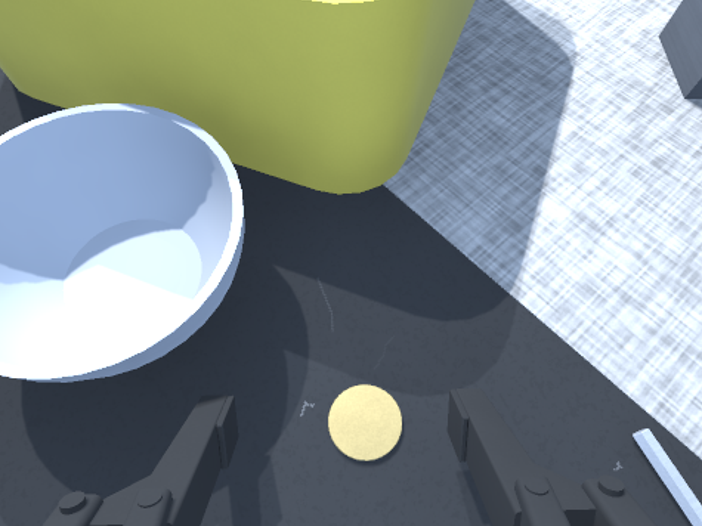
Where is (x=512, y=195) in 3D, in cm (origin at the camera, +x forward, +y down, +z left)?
(18.8, -2.7, -6.5)

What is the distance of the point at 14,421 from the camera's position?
0.14 metres

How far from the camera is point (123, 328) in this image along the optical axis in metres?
0.15

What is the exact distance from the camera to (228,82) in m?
0.15

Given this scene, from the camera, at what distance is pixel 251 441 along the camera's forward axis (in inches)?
5.58

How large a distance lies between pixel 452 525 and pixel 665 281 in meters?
0.12

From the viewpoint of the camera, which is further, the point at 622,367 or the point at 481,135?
the point at 481,135

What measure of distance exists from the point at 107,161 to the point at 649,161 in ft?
0.71

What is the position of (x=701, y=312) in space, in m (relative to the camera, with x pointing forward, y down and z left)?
(0.164, 0.018, -0.126)

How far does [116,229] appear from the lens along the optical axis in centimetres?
17.4

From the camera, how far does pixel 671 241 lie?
17.8 cm

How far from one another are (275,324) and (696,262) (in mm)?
160

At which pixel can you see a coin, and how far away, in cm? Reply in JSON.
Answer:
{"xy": [365, 423], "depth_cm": 14.3}

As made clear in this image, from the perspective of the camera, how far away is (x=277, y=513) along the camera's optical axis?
132mm

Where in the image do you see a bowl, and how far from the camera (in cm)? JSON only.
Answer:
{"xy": [79, 244], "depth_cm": 17.0}

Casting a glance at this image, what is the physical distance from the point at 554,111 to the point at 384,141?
0.305ft

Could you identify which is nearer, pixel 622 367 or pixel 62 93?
pixel 622 367

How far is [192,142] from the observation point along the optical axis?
155 millimetres
